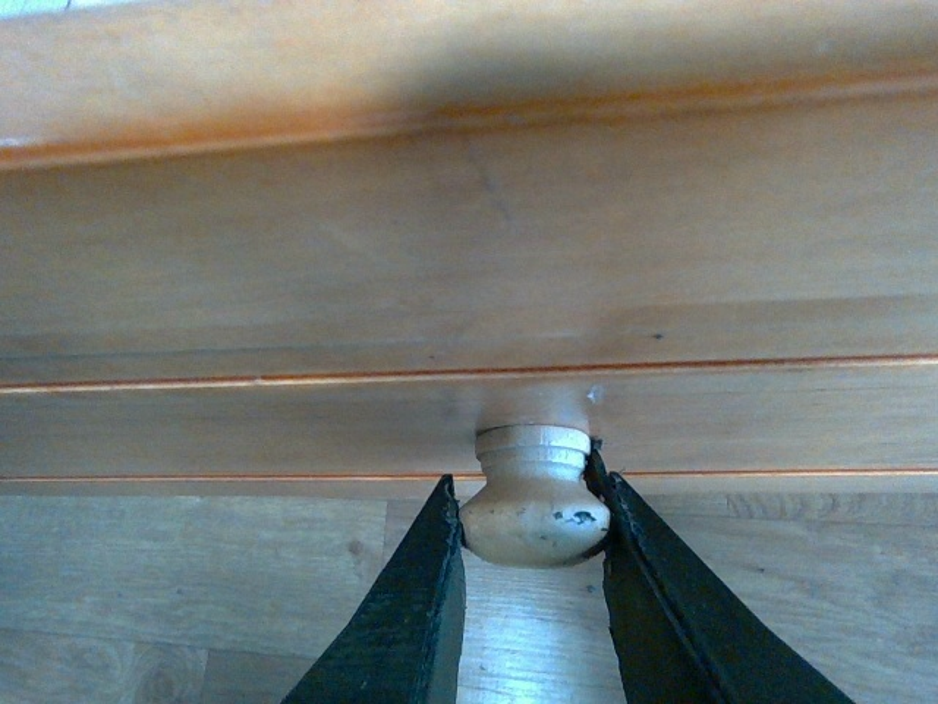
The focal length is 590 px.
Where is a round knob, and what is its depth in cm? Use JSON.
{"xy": [534, 515], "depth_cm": 8.4}
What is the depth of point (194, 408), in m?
0.08
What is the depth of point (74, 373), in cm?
6.9
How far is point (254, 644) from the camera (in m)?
0.41
